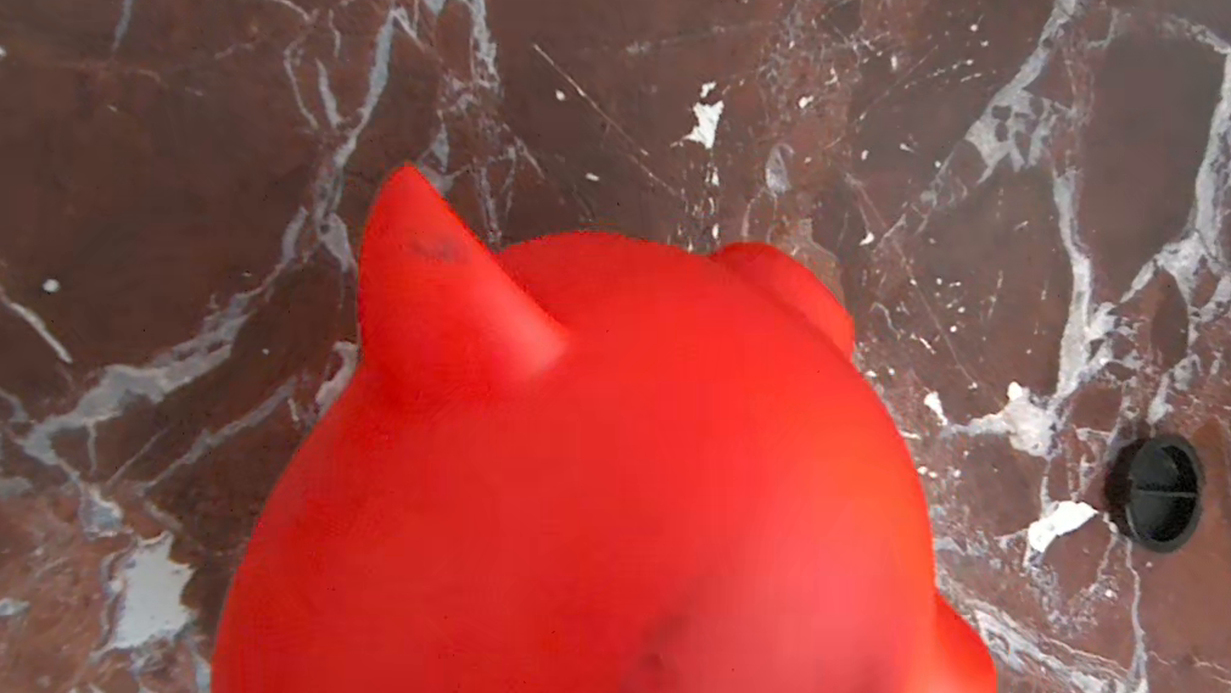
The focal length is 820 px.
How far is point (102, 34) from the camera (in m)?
0.157
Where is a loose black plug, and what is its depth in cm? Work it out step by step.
Pixel: (1157, 490)
Opposite edges: (1150, 550), (1155, 433)
Apparent size = sqrt((1155 - 1150)^2 + (550 - 433)^2) = 117 px
Actual size ≈ 3.5 cm
Distance from the camera = focal length * actual size / apparent size = 820 * 3.5 / 117 = 24.5 cm
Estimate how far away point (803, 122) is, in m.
0.213
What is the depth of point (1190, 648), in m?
0.272
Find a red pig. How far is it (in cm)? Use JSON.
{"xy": [591, 587], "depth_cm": 9.5}
